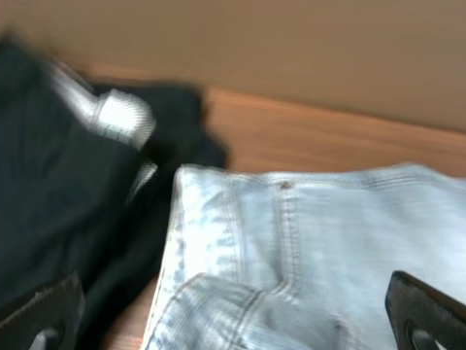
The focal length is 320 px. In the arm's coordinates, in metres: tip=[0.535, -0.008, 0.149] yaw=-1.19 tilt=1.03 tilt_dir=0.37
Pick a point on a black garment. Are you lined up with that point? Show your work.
Black garment: at (33, 222)
Where the gripper would land if lowered straight down: (231, 321)
Offset right in the image ~ -0.131 m
Offset up in the image ~ 0.062 m
Image right, in the arm's axes = (cos(yaw), sin(yaw)) = (cos(-1.19), sin(-1.19)) = (0.372, -0.928)
Image up, in the arm's axes = (-sin(yaw), cos(yaw)) = (0.928, 0.372)
Move = offset right * image right + offset up * image up = -0.131 * (0.372, -0.928) + 0.062 * (0.928, 0.372) = (0.009, 0.145) m
New position = tip + move = (0.535, -0.008) + (0.009, 0.145) = (0.544, 0.137) m
Length of the move = sqrt(0.009**2 + 0.145**2) = 0.145 m
Lined up (within 0.02 m)? 0.145 >= 0.02, so no
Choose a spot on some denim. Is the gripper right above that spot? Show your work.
Denim: at (289, 243)
Where the gripper would land if lowered straight down: (231, 321)
Offset right in the image ~ 0.048 m
Offset up in the image ~ 0.072 m
Image right, in the arm's axes = (cos(yaw), sin(yaw)) = (cos(-1.19), sin(-1.19)) = (0.372, -0.928)
Image up, in the arm's axes = (-sin(yaw), cos(yaw)) = (0.928, 0.372)
Move = offset right * image right + offset up * image up = 0.048 * (0.372, -0.928) + 0.072 * (0.928, 0.372) = (0.085, -0.018) m
New position = tip + move = (0.535, -0.008) + (0.085, -0.018) = (0.620, -0.026) m
Length of the move = sqrt(0.085**2 + (-0.018)**2) = 0.087 m
Lined up (within 0.02 m)? 0.087 >= 0.02, so no
